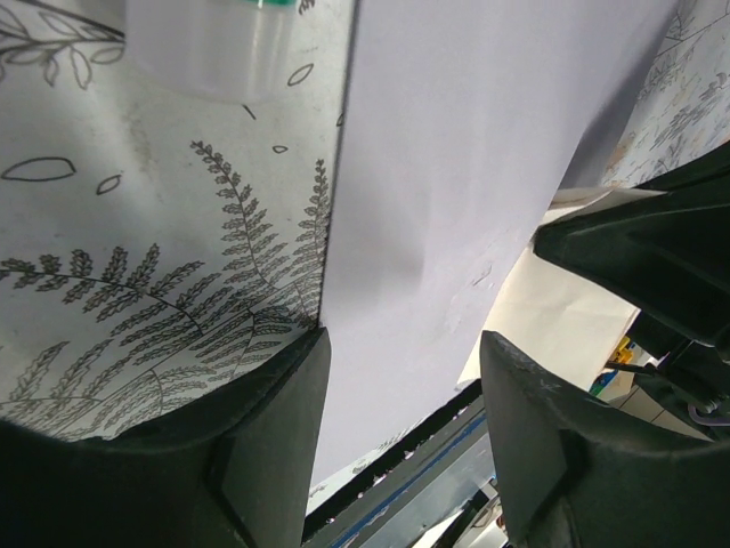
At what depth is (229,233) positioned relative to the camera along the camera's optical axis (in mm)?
103

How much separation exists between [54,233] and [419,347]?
150 mm

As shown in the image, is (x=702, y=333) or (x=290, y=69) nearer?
(x=290, y=69)

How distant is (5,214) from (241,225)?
40mm

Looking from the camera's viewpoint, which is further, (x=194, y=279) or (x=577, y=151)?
(x=577, y=151)

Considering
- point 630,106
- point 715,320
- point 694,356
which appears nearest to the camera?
point 715,320

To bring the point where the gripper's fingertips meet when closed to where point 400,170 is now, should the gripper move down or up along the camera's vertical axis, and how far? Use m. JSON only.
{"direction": "up", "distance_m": 0.047}

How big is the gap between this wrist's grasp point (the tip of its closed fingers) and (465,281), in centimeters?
5.9

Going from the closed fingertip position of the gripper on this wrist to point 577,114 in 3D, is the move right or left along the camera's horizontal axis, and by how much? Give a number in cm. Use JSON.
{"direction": "right", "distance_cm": 6.5}

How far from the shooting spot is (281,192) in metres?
0.10

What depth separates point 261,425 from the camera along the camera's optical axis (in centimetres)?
8.1

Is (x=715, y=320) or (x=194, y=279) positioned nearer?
(x=194, y=279)

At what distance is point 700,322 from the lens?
0.18 meters

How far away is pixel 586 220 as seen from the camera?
17.9cm

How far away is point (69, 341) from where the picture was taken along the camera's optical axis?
3.75 inches

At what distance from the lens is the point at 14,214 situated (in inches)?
2.96

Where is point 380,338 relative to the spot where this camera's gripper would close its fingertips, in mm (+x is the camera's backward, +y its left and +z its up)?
(-31, 5, -3)

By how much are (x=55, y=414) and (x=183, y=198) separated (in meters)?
0.05

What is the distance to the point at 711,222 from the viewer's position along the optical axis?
16.5 cm

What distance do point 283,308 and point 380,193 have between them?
0.04 m

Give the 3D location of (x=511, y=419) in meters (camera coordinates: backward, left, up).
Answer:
(-0.094, -0.029, -0.029)

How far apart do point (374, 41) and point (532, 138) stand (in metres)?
0.08

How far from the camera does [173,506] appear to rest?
2.17 inches

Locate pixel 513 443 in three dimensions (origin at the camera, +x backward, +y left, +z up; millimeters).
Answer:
(-92, -29, -33)

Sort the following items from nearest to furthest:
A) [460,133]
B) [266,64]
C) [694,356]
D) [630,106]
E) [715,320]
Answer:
[266,64] → [460,133] → [715,320] → [630,106] → [694,356]

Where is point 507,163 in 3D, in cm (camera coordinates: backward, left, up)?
(-15.7, -4.7, 3.6)

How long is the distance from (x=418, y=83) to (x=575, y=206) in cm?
10.7
